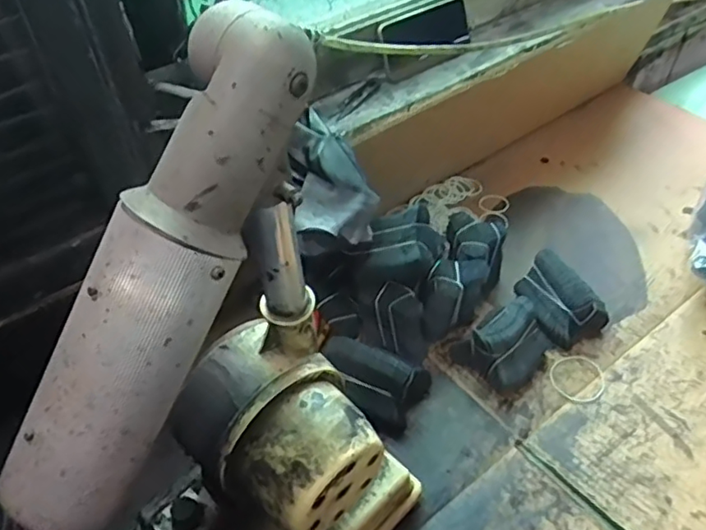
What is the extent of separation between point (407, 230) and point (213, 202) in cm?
39.9

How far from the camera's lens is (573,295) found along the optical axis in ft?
2.23

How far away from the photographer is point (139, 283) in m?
0.27

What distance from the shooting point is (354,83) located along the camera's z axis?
0.82 meters

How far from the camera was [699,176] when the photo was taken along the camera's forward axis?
88.6 cm

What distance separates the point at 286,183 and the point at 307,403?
177mm

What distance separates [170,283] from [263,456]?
200 millimetres

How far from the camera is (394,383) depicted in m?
0.61

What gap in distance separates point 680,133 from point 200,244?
2.927 ft

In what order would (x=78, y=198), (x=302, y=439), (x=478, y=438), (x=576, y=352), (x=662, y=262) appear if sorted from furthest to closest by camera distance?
(x=662, y=262)
(x=576, y=352)
(x=478, y=438)
(x=78, y=198)
(x=302, y=439)

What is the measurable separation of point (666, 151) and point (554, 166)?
16.3 cm

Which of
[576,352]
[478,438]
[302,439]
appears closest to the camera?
[302,439]

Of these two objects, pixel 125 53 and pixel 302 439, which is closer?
pixel 302 439

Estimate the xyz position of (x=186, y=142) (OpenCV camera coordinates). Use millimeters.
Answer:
(-75, -55, 267)

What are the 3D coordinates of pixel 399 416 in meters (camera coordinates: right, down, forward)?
(0.047, 0.155, 0.615)

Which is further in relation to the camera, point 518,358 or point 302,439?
point 518,358

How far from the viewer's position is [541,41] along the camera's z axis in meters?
0.89

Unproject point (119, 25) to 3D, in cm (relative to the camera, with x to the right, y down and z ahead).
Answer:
(-20.3, -20.7, 51.4)

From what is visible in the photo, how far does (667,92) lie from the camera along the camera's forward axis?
3.354ft

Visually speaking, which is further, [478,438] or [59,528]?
[478,438]

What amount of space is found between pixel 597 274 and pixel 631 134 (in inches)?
11.62

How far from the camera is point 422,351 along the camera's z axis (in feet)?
2.24

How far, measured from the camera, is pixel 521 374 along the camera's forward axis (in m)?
0.64
